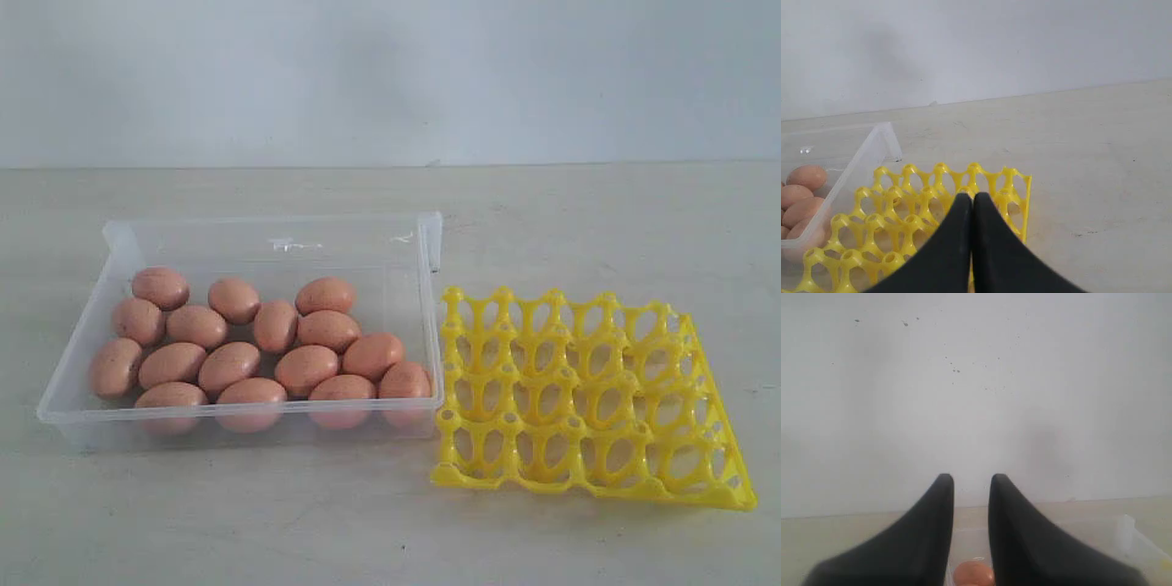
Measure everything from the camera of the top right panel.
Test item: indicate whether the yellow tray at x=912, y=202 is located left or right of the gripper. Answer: The yellow tray at x=912, y=202? left.
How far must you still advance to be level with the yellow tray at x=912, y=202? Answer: About 24 cm, forward only.
